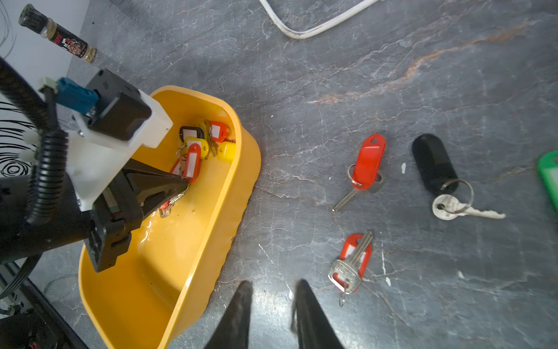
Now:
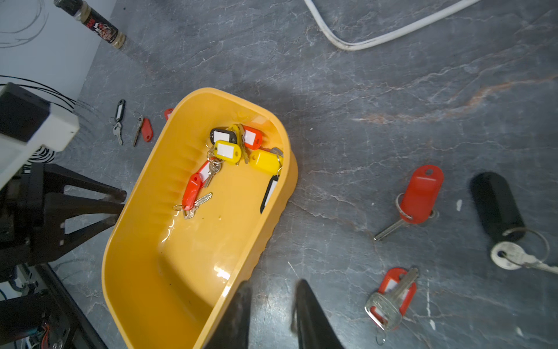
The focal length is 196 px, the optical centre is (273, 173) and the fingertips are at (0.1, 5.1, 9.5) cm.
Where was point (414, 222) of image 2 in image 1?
[363, 188]
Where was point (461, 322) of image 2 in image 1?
[411, 275]
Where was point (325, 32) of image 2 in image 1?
[277, 23]
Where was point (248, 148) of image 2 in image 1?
[215, 141]
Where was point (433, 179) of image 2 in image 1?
[377, 146]
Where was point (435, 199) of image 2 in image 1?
[380, 164]
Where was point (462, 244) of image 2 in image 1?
[408, 203]
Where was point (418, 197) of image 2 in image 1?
[366, 164]
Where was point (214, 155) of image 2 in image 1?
[184, 152]
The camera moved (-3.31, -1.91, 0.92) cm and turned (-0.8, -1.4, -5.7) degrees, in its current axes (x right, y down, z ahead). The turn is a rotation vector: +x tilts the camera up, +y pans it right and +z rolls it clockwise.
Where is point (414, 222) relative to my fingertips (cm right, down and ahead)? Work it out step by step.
Match in image 1: (363, 188)
Lens distortion: small
With the camera's turn undone = (363, 188) rotated by (0.8, 1.4, 5.7) degrees = (367, 195)
Parallax in x = 367 - 414 = -47 px
Pixels from centre = 367 - 273 = 94 px
Depth = (focal length * move right - pixels from centre * move ahead) / parallax = (196 * (-3.31) - 94 * 0.92) / (-47) = (-648.76 - 86.48) / (-47) = -735.24 / (-47) = 15.6 cm
Right of the camera ≈ 11.3 cm
Down from the camera ≈ 3.7 cm
From the fingertips = (right, down, depth) - fingertips = (11.3, 3.7, 15.6) - (0.1, 5.1, 9.5) = (11.2, -1.4, 6.1) cm
Between the fingers? no
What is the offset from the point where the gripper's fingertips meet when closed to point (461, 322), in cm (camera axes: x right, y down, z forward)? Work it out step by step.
Match in image 1: (411, 275)
Lens distortion: small
With the camera's turn undone = (411, 275) rotated by (0.8, 1.4, 5.7) degrees = (406, 287)
Parallax in x = 406 - 461 = -55 px
Pixels from centre = 406 - 273 = 133 px
Depth = (focal length * move right - pixels from centre * move ahead) / parallax = (196 * (-3.31) - 133 * 0.92) / (-55) = (-648.76 - 122.36) / (-55) = -771.12 / (-55) = 14.0 cm
Right of the camera ≈ 13.5 cm
Down from the camera ≈ 10.0 cm
From the fingertips = (right, down, depth) - fingertips = (13.5, 10.0, 14.0) - (0.1, 5.1, 9.5) = (13.4, 4.9, 4.5) cm
Between the fingers? no
